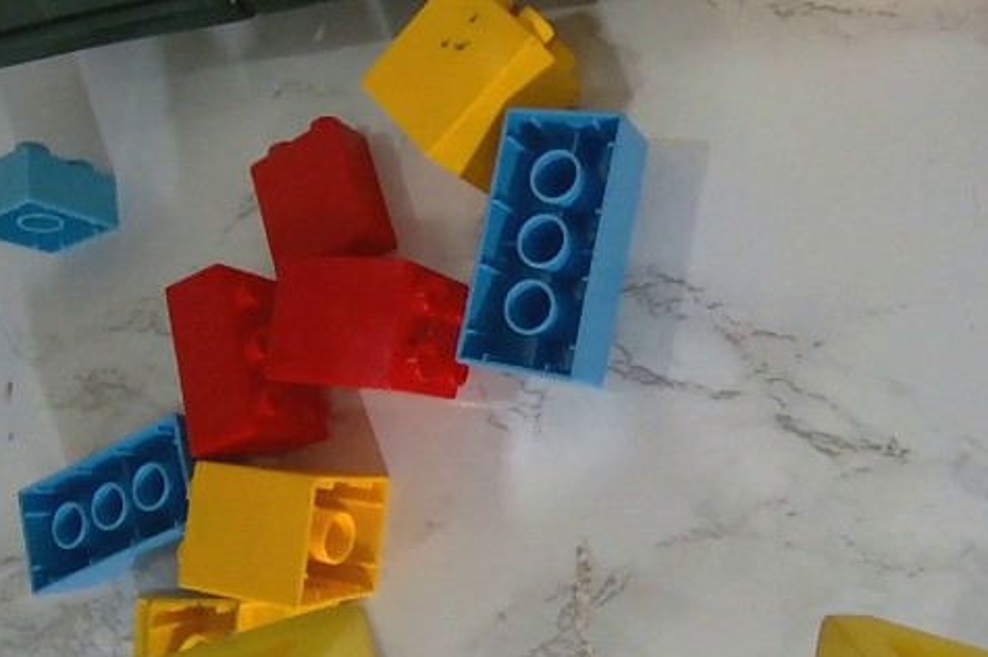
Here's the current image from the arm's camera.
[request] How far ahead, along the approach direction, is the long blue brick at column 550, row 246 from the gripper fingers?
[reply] approximately 4.8 inches
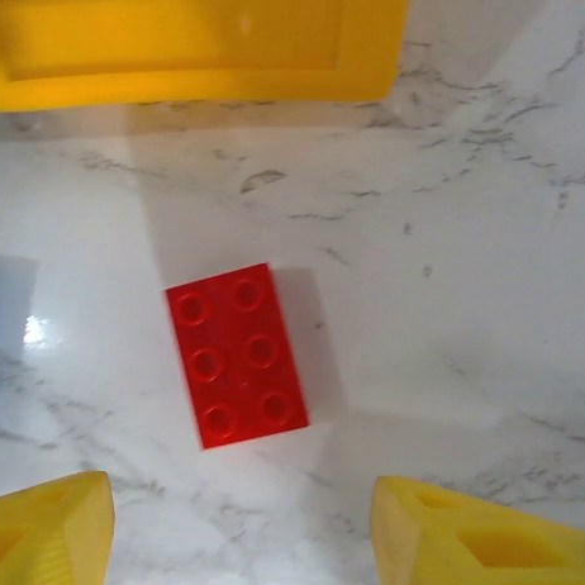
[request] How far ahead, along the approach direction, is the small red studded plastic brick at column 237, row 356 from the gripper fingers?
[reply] approximately 2.0 inches
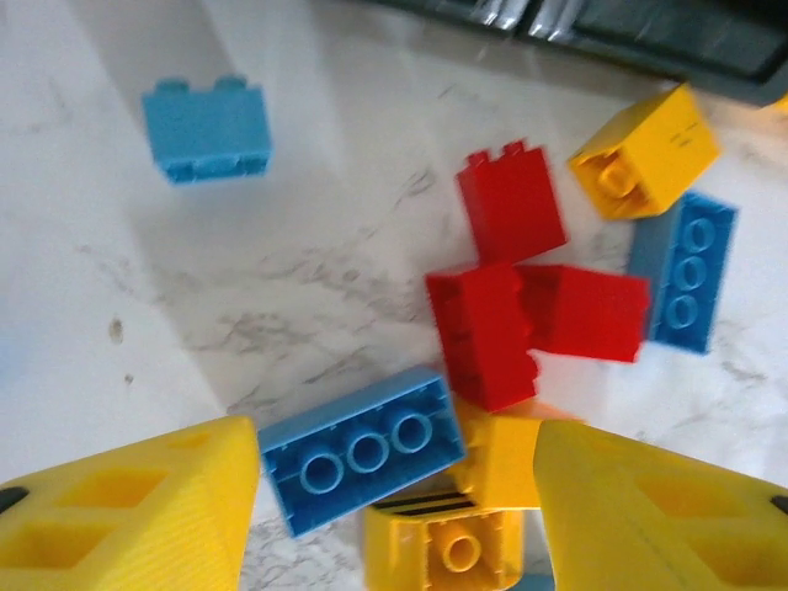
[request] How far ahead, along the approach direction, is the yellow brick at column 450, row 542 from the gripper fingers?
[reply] approximately 1.4 inches
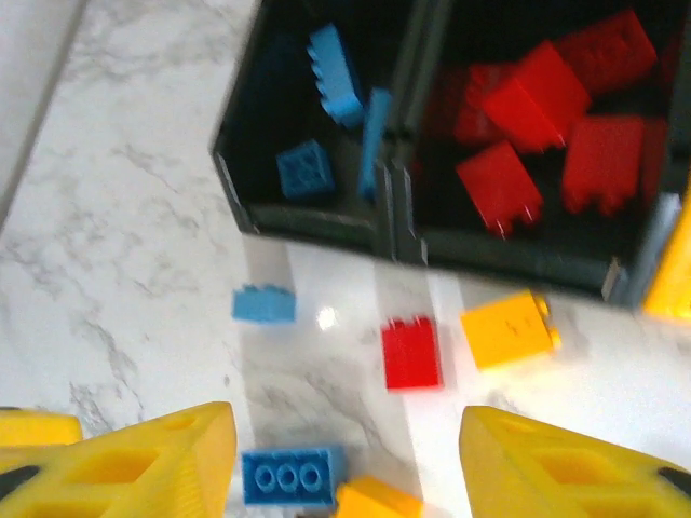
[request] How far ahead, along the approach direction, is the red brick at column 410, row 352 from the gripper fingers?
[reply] approximately 5.3 inches
